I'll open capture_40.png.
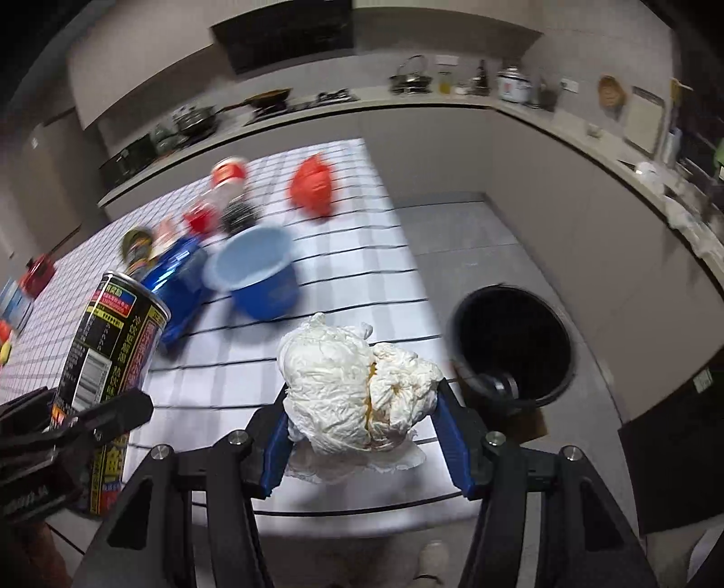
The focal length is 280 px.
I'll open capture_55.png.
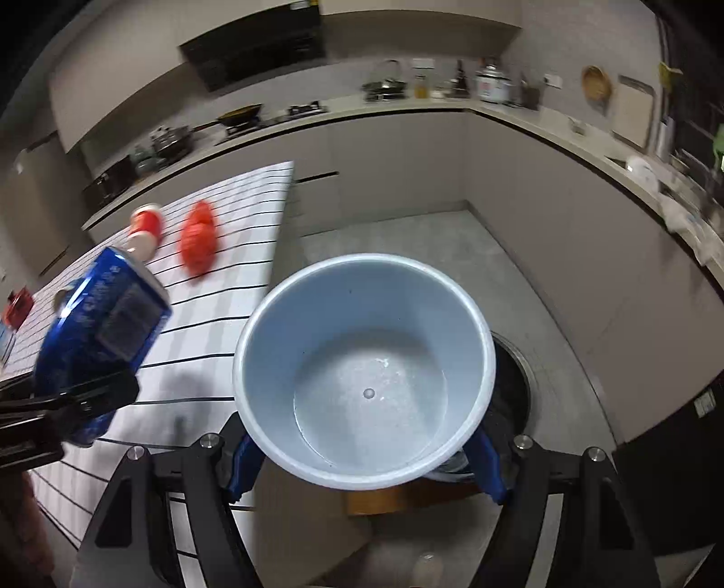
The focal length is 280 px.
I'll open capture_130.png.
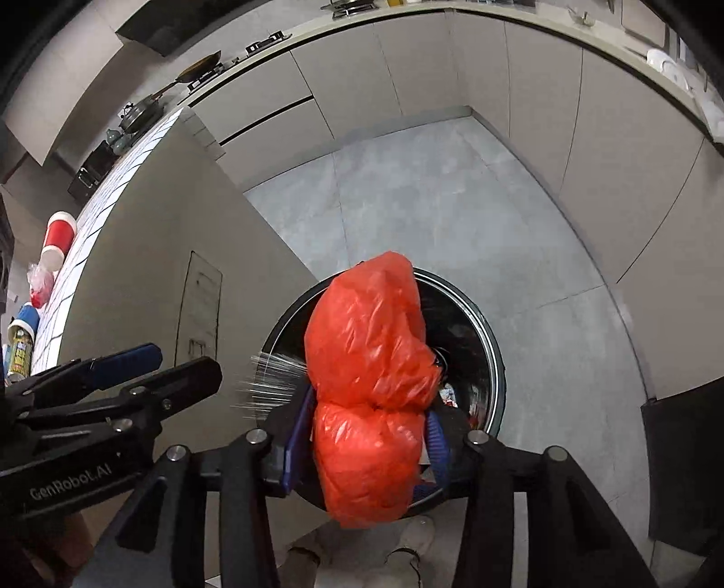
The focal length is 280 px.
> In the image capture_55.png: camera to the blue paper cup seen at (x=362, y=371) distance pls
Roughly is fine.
0.11 m.
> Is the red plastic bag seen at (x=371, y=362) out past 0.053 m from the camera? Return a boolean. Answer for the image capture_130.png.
True
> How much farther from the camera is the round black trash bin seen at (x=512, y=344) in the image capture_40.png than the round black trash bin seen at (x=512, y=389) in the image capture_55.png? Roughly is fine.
0.16 m.
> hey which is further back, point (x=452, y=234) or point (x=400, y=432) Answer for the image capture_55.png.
Point (x=452, y=234).
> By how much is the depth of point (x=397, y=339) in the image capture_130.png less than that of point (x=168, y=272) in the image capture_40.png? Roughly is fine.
0.11 m.
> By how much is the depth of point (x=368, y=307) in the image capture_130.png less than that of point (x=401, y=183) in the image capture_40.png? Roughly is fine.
1.62 m.
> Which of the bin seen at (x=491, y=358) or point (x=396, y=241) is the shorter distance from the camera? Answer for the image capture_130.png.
The bin seen at (x=491, y=358).
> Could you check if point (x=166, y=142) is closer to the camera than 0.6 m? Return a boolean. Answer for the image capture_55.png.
False
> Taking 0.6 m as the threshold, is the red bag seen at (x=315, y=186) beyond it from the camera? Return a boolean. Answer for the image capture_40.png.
False
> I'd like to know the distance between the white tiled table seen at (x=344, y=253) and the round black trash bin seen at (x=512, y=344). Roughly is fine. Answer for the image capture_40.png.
0.44 m.
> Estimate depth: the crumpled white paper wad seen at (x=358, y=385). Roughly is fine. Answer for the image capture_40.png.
0.09 m.
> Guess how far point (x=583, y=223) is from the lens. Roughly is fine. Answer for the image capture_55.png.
0.76 m.
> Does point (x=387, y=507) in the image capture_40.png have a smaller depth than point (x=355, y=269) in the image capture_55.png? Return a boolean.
False
